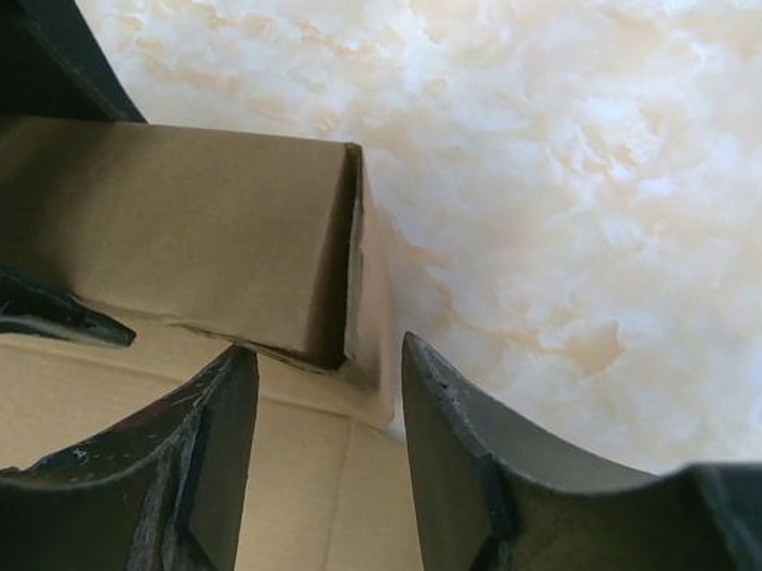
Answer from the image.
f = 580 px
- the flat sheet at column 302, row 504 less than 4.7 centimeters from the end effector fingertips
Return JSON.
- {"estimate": false}
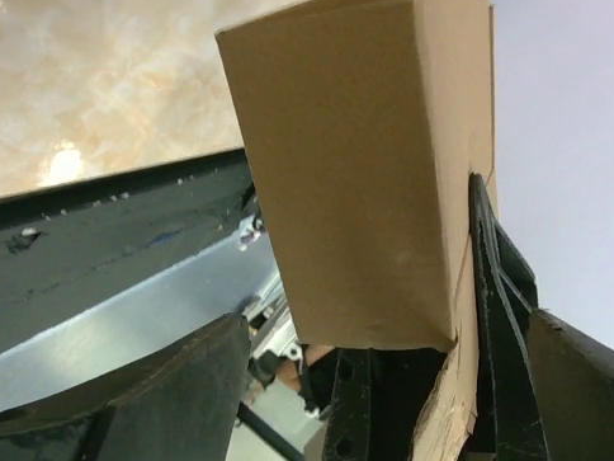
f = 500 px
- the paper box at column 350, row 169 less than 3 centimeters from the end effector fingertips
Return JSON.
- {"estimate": false}
